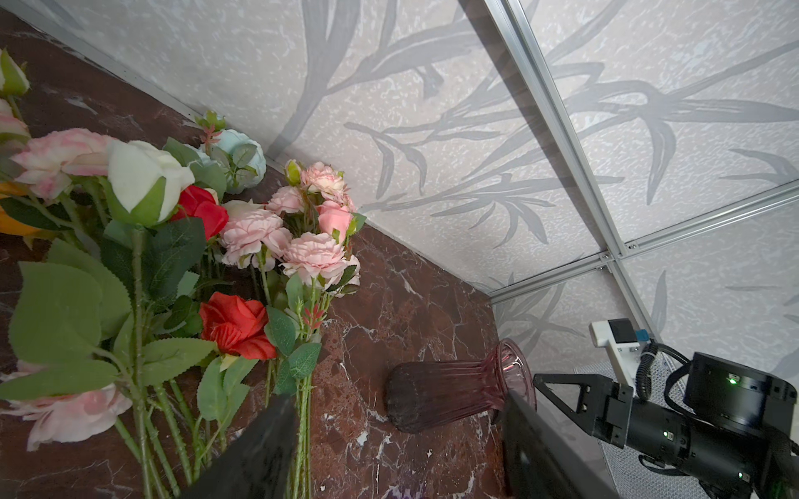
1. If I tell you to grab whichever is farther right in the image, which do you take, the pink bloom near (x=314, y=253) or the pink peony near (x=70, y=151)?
the pink bloom
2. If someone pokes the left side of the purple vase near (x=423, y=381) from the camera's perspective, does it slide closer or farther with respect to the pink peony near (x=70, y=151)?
farther
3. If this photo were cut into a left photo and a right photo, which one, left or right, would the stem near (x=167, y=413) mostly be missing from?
right
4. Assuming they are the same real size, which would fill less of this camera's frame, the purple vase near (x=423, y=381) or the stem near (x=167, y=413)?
the purple vase
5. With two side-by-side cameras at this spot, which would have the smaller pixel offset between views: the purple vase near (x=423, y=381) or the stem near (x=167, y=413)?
the purple vase
